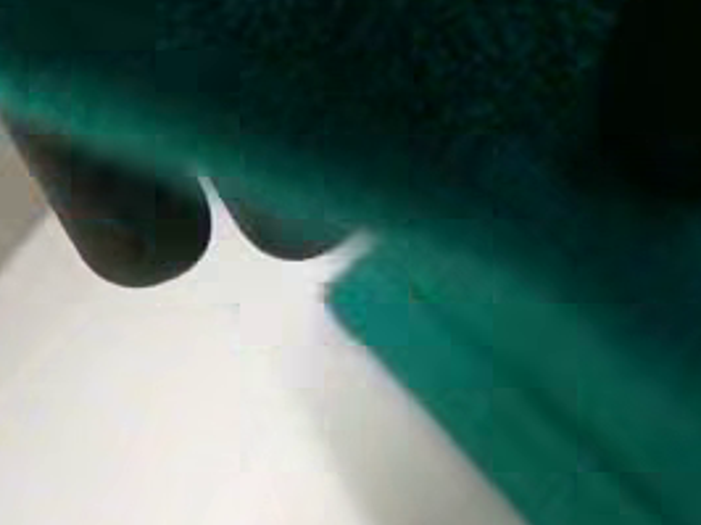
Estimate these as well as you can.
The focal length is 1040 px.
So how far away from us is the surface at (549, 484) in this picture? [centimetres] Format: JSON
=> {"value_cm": 18.1}
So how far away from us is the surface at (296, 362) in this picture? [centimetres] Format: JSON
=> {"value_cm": 28.0}
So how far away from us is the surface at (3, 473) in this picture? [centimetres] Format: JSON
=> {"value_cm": 39.5}
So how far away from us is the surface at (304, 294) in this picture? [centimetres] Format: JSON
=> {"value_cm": 30.1}
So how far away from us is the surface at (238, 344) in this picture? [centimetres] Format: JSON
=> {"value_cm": 31.3}
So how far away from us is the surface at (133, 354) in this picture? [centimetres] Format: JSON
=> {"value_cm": 37.2}
